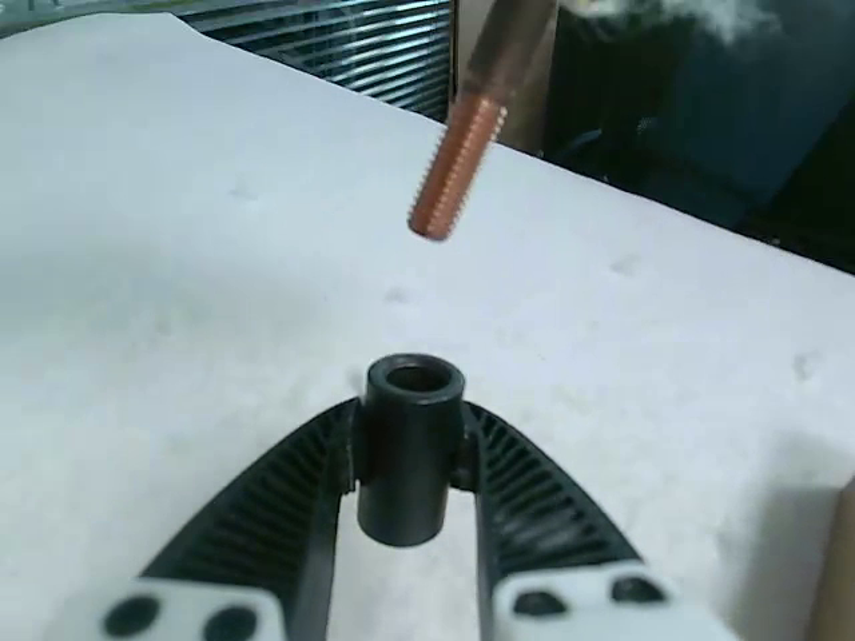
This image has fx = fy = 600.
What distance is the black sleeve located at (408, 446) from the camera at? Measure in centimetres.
That's 11.9 centimetres.
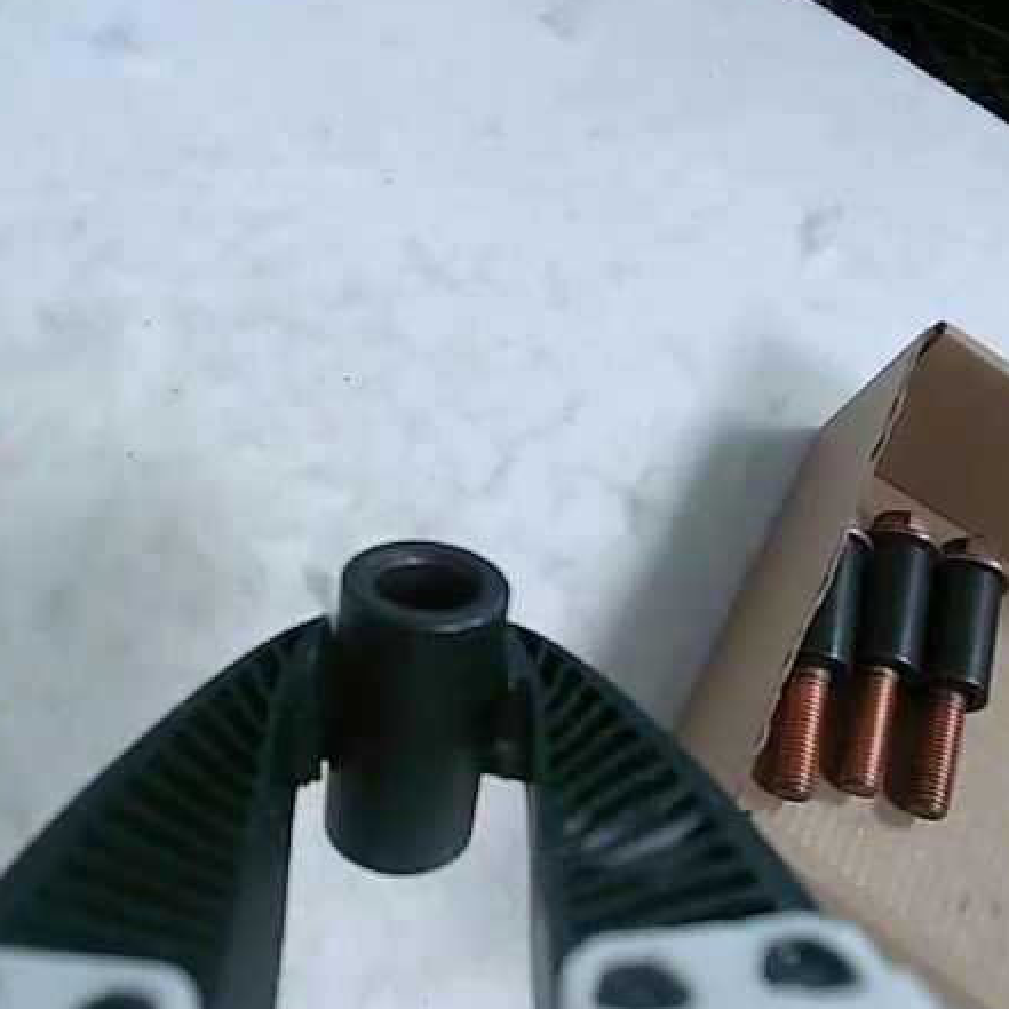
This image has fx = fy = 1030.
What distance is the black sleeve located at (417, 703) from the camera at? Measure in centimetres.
That's 12.0 centimetres.
